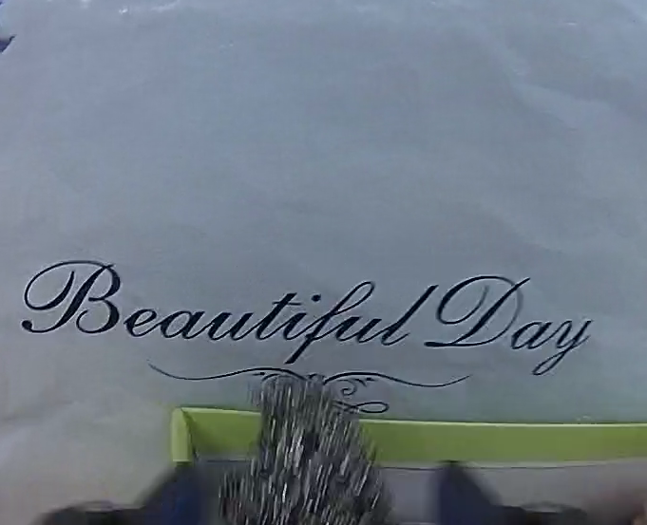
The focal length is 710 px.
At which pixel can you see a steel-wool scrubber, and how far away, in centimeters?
[315, 498], 14.2 centimeters

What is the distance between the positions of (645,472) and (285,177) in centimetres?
18.5

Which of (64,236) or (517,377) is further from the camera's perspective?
(517,377)

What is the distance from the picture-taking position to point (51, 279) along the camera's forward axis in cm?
18.5

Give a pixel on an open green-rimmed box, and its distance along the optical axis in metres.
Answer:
[520,439], 0.232 metres

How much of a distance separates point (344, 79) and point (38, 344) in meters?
0.116

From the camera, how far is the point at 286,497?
142 millimetres

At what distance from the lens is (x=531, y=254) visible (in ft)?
0.655

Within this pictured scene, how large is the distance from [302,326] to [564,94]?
0.322 ft

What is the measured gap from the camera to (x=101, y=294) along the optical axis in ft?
0.621

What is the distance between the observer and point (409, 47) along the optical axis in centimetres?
16.5

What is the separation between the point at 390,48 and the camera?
16.4 cm

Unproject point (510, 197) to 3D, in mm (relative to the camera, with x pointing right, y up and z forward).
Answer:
(51, 18, 189)

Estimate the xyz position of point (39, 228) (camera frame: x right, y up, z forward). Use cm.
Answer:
(-7.5, 1.0, 17.6)

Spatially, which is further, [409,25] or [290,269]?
[290,269]

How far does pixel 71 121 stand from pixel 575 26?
0.128 m

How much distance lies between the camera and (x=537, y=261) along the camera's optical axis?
0.202 m

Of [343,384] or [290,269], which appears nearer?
[290,269]

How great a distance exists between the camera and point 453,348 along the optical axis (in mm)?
214
